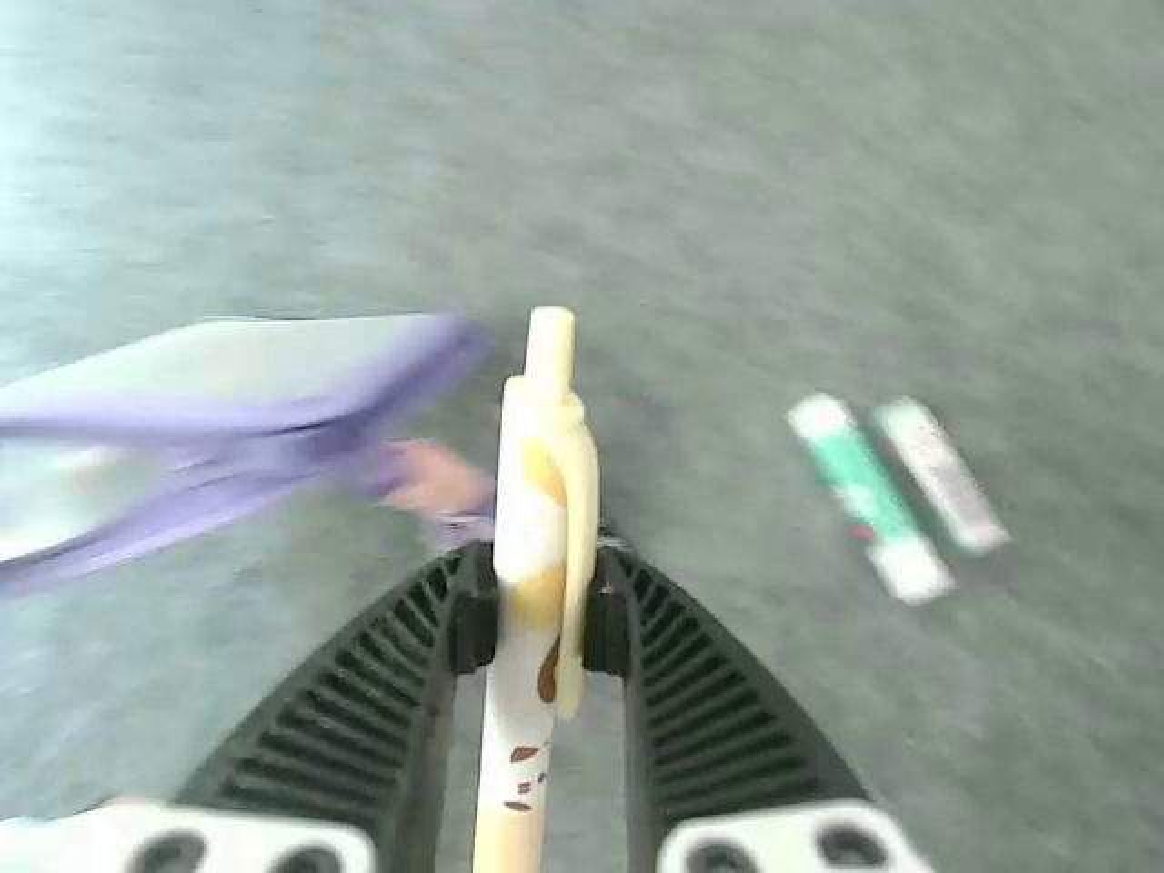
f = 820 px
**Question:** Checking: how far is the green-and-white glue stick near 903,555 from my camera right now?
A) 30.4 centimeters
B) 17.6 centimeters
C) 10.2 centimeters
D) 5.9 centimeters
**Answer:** A

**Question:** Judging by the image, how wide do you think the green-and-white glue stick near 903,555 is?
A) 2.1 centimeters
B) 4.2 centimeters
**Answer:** A

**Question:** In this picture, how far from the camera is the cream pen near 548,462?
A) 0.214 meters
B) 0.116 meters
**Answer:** B

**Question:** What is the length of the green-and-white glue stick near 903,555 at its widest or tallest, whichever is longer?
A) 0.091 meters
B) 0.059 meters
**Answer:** A

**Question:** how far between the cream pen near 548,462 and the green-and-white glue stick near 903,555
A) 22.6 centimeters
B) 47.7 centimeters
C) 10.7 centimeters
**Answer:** A

